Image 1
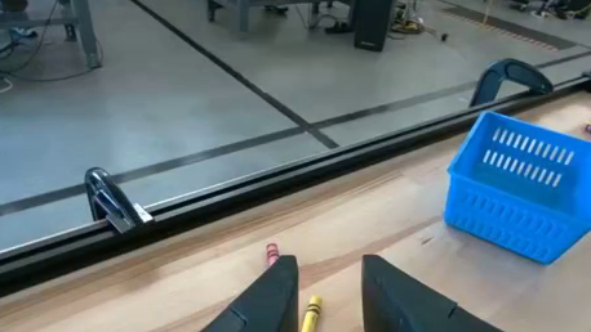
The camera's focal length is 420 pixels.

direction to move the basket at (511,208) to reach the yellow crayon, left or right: left
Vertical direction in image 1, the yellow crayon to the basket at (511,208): up.
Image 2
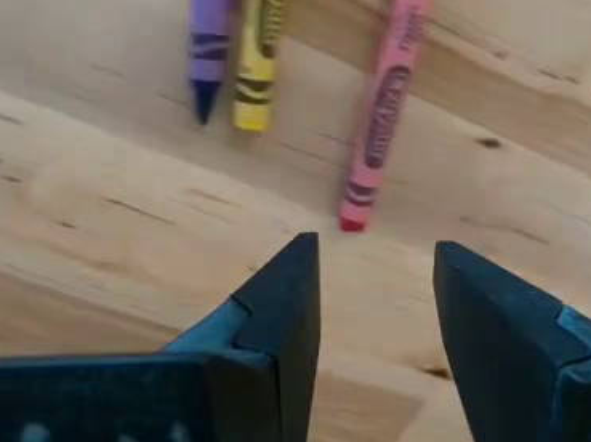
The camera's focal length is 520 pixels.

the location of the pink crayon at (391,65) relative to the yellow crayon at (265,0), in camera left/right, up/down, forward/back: 31 mm right, 13 mm down and 9 mm forward
